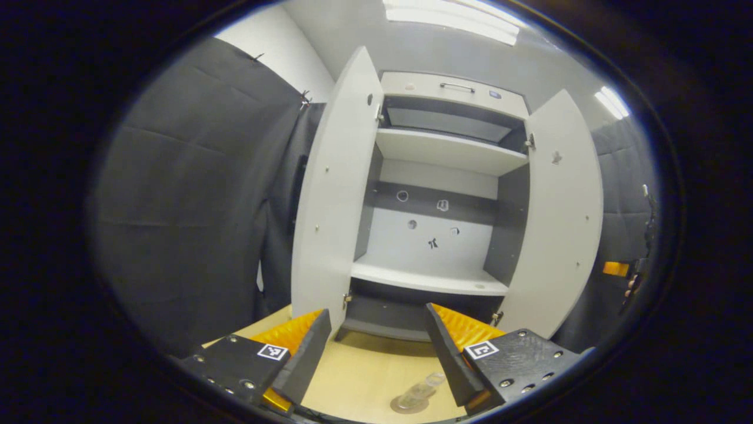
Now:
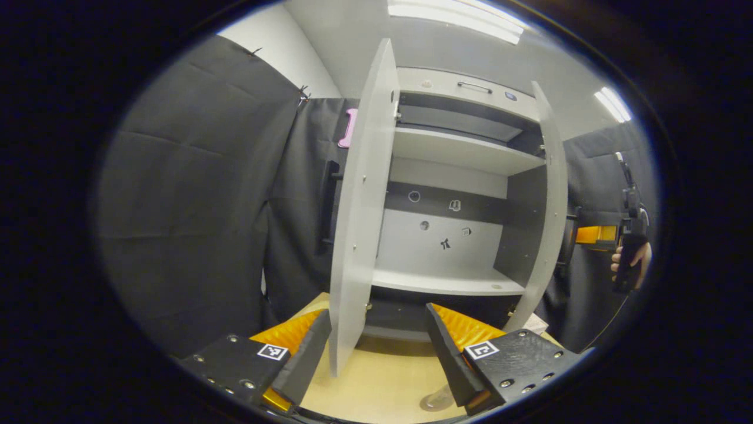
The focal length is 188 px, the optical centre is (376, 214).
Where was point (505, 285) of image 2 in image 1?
[489, 285]
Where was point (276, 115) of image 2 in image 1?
[278, 118]
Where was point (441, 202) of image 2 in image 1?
[429, 202]
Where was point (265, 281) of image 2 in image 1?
[261, 275]
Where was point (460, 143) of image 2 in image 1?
[442, 142]
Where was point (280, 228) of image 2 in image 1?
[278, 225]
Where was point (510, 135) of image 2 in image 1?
[500, 135]
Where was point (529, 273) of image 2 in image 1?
[512, 273]
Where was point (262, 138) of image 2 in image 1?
[264, 140]
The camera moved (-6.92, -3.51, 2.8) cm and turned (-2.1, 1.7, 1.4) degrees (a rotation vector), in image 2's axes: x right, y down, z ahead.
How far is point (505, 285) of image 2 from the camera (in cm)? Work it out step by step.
Match in image 1: (489, 285)
Lens distortion: too large to triangulate
Depth: about 47.2 cm
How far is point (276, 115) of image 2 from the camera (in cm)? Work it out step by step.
Match in image 1: (278, 118)
Lens distortion: too large to triangulate
Depth: about 87.3 cm
